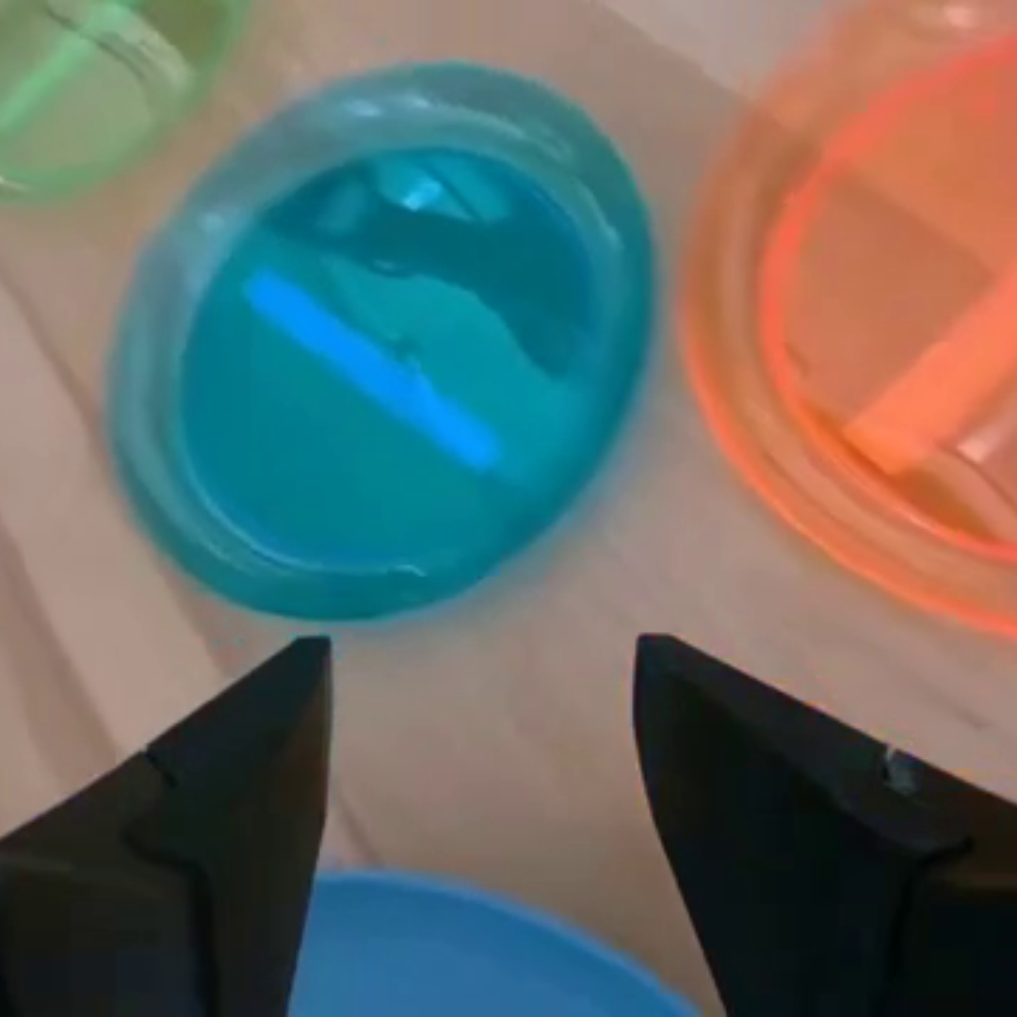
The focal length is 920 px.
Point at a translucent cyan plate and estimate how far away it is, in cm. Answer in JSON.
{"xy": [382, 340], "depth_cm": 24.8}
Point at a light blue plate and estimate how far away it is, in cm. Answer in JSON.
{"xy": [427, 947], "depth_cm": 18.6}
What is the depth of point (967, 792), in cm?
6.8
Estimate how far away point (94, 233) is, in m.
0.31
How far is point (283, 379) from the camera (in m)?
0.26
